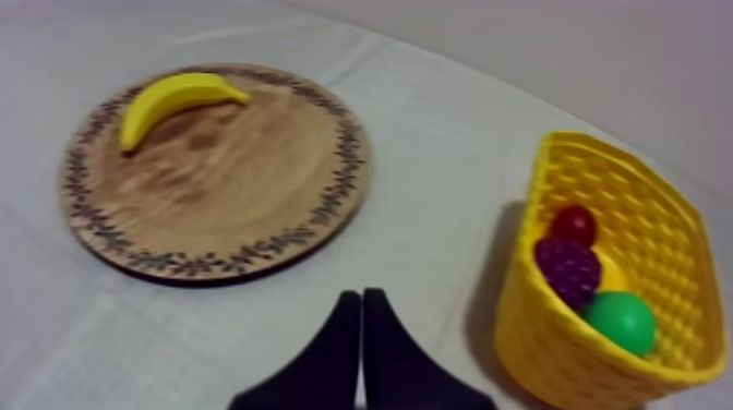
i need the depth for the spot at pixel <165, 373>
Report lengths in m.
0.237m

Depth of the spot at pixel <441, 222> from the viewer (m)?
0.383m

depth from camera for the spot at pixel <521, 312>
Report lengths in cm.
23.9cm

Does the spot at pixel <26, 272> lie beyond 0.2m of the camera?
Yes

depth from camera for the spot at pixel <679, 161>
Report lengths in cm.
56.6cm

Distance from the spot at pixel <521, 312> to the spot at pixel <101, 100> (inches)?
19.0in

